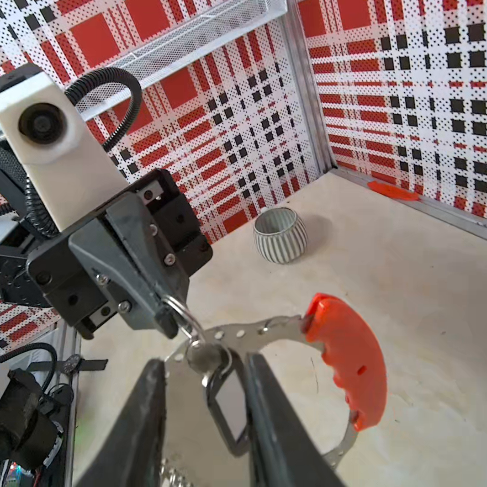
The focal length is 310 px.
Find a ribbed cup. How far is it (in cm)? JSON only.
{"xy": [285, 236], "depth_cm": 56.6}
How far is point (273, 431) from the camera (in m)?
0.07
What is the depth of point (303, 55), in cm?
71.8
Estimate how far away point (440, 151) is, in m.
0.55
